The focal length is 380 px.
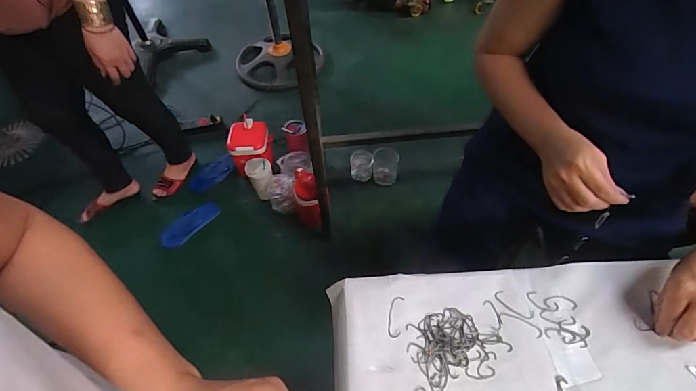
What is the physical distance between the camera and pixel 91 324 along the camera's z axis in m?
0.288

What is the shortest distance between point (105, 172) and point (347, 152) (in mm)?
910

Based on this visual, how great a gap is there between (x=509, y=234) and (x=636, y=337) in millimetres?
307

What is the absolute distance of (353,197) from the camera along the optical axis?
1.597m

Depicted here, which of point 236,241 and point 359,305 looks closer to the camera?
point 359,305

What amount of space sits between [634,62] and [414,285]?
0.424 m

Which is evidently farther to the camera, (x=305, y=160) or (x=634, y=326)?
(x=305, y=160)

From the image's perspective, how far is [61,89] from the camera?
118.3 centimetres

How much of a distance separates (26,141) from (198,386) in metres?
1.456

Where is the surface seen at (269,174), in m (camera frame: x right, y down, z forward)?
(-0.291, -0.079, 1.410)

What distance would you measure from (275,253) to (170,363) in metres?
1.122

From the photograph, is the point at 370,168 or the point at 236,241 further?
the point at 370,168

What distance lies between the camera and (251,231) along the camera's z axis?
1.385 meters

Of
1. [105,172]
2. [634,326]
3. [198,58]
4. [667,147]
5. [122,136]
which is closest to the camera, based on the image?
[634,326]

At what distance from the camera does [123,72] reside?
83.2 cm

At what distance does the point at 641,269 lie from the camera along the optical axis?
1.648 feet

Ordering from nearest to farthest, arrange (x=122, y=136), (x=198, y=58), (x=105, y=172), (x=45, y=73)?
(x=45, y=73)
(x=105, y=172)
(x=122, y=136)
(x=198, y=58)

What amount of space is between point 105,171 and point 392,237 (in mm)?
1075

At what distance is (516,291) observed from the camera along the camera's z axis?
492 mm

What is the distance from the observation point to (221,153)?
162.0 centimetres

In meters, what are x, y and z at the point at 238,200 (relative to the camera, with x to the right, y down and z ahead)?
(-0.438, 0.020, 1.531)

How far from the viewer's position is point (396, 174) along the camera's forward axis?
156.5cm

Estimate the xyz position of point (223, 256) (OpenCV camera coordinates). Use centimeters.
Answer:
(-42.4, 20.9, 130.2)
